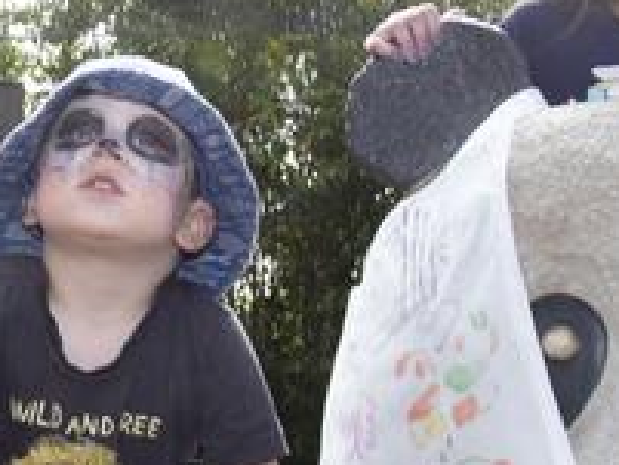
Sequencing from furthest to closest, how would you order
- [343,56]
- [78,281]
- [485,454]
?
1. [343,56]
2. [78,281]
3. [485,454]

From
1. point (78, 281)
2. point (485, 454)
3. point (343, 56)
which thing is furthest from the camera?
point (343, 56)

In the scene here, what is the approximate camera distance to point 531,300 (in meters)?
2.09

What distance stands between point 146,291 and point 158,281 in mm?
33

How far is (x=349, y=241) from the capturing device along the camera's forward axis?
7.46 metres

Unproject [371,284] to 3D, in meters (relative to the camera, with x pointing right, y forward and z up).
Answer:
(0.08, 2.31, -0.07)

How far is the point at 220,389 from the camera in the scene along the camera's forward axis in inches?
97.5

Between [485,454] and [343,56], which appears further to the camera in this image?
[343,56]

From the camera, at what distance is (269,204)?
24.6 feet

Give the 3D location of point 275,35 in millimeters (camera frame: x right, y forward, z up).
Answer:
(-144, 7449, 814)

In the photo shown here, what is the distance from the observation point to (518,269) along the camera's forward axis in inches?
80.7

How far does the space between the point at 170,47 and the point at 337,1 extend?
0.75 m

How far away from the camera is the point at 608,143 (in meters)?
2.17

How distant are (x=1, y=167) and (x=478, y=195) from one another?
79cm

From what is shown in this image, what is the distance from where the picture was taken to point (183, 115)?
2.53m

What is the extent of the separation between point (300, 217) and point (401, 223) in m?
5.15

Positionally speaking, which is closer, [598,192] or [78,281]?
[598,192]

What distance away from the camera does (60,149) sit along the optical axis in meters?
2.50

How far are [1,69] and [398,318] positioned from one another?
5898 mm

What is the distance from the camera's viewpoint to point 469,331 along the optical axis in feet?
6.76

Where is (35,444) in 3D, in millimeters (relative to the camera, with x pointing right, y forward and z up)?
(-374, 2416, -292)

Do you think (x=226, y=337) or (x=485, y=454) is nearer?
(x=485, y=454)

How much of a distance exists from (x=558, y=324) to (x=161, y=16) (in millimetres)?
5767
